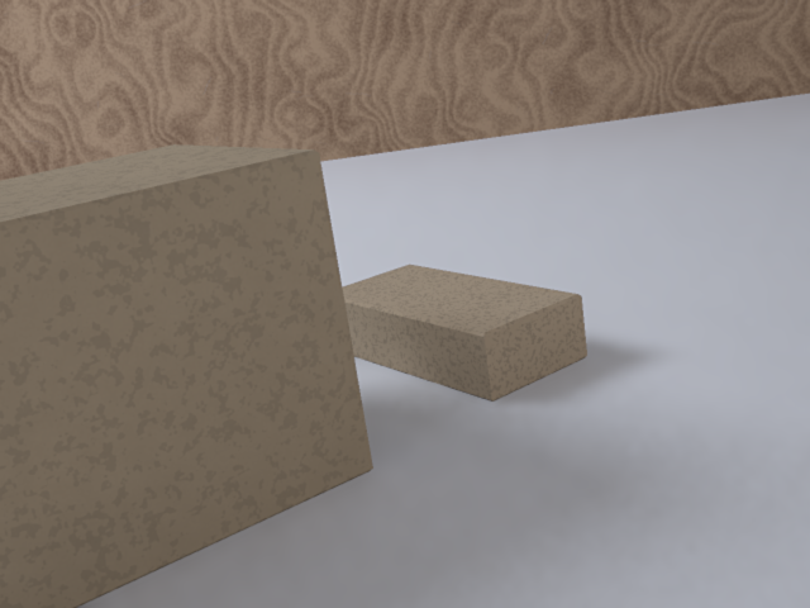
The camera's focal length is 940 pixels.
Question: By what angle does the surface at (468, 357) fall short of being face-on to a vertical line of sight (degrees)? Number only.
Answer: 90

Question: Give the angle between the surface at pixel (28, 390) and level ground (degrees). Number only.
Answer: 90

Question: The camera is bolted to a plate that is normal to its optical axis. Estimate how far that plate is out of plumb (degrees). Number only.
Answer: 17

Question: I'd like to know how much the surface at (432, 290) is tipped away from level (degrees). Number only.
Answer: 0

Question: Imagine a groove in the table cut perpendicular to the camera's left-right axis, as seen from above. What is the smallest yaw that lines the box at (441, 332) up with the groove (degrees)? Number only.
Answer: 36

